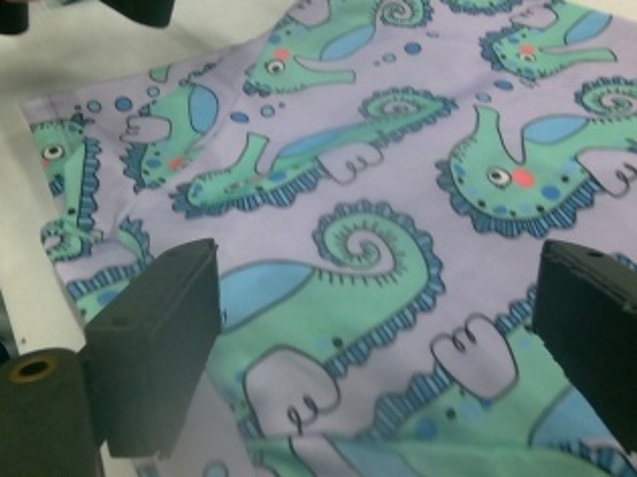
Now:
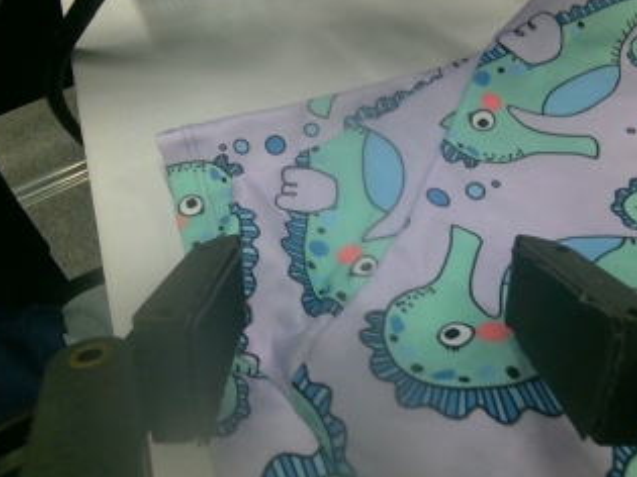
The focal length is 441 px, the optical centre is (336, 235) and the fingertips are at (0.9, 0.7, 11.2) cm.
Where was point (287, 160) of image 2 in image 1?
[132, 112]
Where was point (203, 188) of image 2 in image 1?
[63, 139]
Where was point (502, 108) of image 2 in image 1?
[290, 58]
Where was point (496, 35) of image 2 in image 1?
[286, 11]
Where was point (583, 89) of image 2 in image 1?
[348, 42]
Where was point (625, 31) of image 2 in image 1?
[377, 2]
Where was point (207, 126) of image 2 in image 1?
[64, 93]
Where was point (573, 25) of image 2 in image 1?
out of view
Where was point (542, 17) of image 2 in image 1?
out of view
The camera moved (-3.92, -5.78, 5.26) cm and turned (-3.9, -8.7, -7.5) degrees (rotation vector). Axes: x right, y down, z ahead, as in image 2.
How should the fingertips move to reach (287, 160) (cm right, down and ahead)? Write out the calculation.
Same point in image 1: (132, 112)
Lens distortion: small
Without the rotation = (132, 112) rotated by (3.9, 8.7, 7.5) degrees = (223, 66)
Disparity in y = 66 − 160 = -94 px
Pixels from centre = 66 − 235 = -169 px
Depth = (focal length × move down − pixels from centre × move ahead) ÷ disparity = (441 × (-5.78) − (-169) × 5.26) ÷ (-94) = (-2548.98 − (-888.94)) ÷ (-94) = -1660.04 ÷ (-94) = 17.7 cm
Right of the camera = (x − centre x) × depth ÷ focal length = (287 − 336) × 17.7 ÷ 441 = -2.0 cm
Down from the camera = (y − centre y) × depth ÷ focal length = (160 − 235) × 17.7 ÷ 441 = -3.0 cm
Offset = (right, down, depth) − fingertips = (-2.0, -3.0, 17.7) − (0.9, 0.7, 11.2) = (-2.9, -3.7, 6.5) cm
Between the fingers? no
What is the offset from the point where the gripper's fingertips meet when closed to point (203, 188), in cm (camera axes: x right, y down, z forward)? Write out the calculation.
Same point in image 1: (63, 139)
Lens distortion: small
Without the rotation = (63, 139) rotated by (3.9, 8.7, 7.5) degrees = (159, 87)
Disparity in y = 87 − 188 = -101 px
Pixels from centre = 87 − 235 = -148 px
Depth = (focal length × move down − pixels from centre × move ahead) ÷ disparity = (441 × (-5.78) − (-148) × 5.26) ÷ (-101) = (-2548.98 − (-778.48)) ÷ (-101) = -1770.5 ÷ (-101) = 17.5 cm
Right of the camera = (x − centre x) × depth ÷ focal length = (203 − 336) × 17.5 ÷ 441 = -5.3 cm
Down from the camera = (y − centre y) × depth ÷ focal length = (188 − 235) × 17.5 ÷ 441 = -1.9 cm
Offset = (right, down, depth) − fingertips = (-5.3, -1.9, 17.5) − (0.9, 0.7, 11.2) = (-6.2, -2.6, 6.3) cm
Between the fingers? no
